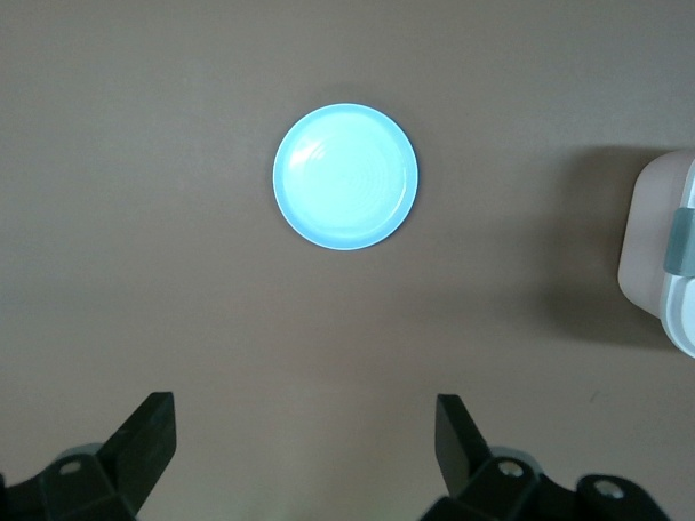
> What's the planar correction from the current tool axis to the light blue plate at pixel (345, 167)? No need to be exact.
Right: 3 cm and up: 14 cm.
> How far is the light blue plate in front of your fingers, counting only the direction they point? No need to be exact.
Roughly 43 cm.
